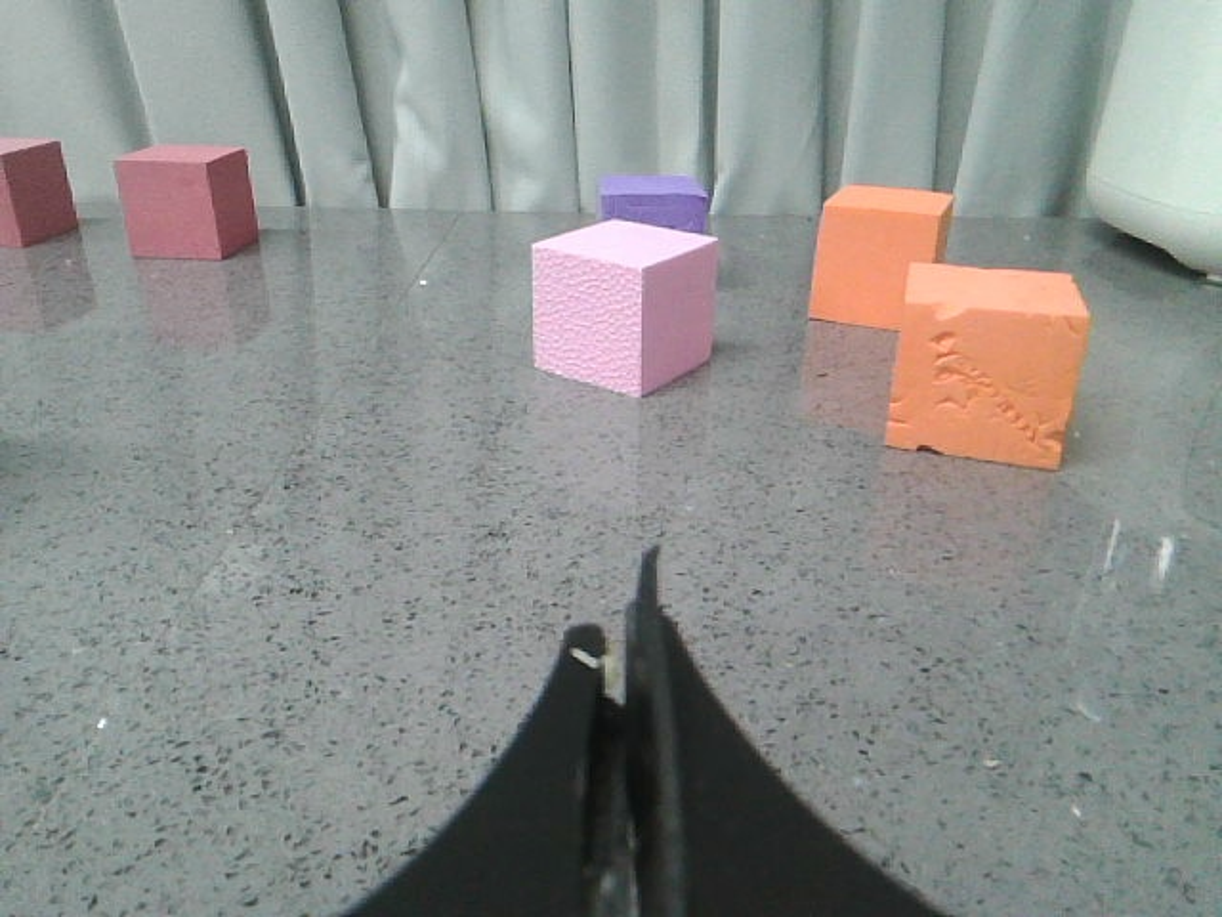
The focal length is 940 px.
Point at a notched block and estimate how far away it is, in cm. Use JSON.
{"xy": [990, 352], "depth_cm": 34.3}
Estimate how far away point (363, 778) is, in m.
0.215
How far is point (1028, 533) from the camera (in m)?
0.313
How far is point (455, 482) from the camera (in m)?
0.340
